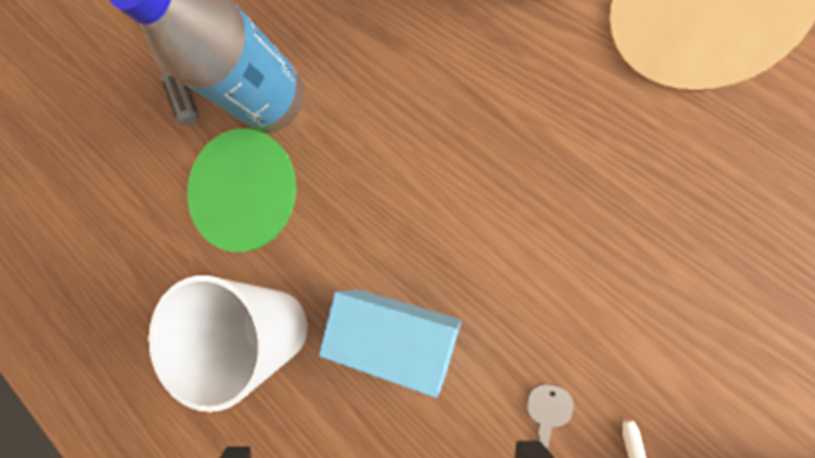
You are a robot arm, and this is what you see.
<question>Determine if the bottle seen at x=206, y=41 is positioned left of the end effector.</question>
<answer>yes</answer>
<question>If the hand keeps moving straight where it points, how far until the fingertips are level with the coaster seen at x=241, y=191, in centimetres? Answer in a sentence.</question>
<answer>Moving straight along its axis, the tool tip reaches the level of the coaster seen at x=241, y=191 after 23.4 cm.</answer>
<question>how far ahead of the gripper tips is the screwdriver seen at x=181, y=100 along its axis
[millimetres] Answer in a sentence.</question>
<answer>Along the tool axis, the screwdriver seen at x=181, y=100 sits beyond the tool tip by 254 mm.</answer>
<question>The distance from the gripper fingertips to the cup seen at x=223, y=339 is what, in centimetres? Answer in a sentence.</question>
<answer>The distance from the fingertips to the cup seen at x=223, y=339 is 21.4 cm.</answer>
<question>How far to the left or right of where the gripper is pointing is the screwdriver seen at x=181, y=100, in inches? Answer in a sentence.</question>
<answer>Laterally, the screwdriver seen at x=181, y=100 lies away from the gripper tips by 5.9 in left.</answer>
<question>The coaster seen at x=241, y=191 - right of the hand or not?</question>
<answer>no</answer>
